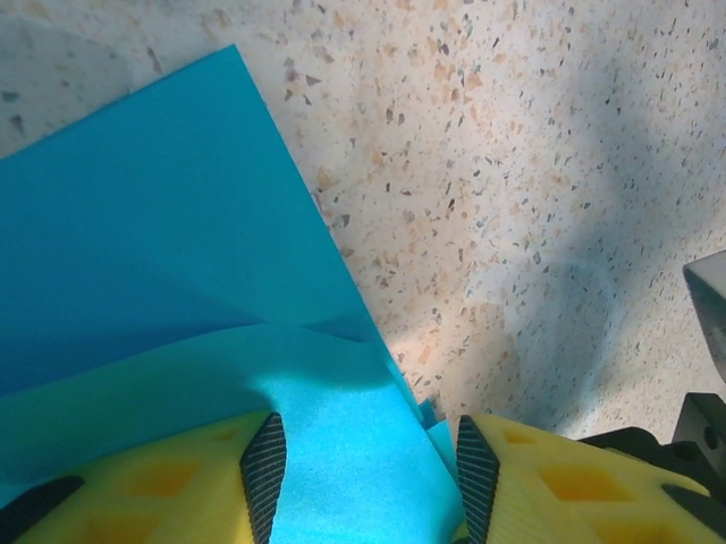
Is the point at (529, 118) nearer to the point the photo was taken from than the point at (271, 404)? (Y/N)
N

Which of these is closer to the viewer: the point at (172, 237) or the point at (365, 273)?
the point at (172, 237)

What's the z-distance of the point at (98, 218) from the camera?
6.3 cm

Quick one: depth of the point at (448, 158)?
10.2 cm

Find the distance between the point at (529, 118) and the point at (424, 232).
4.4 cm

Give me the range from the camera to the point at (424, 232).
10.4 cm

how far is it the point at (448, 158) to the point at (271, 404)
6.6 cm

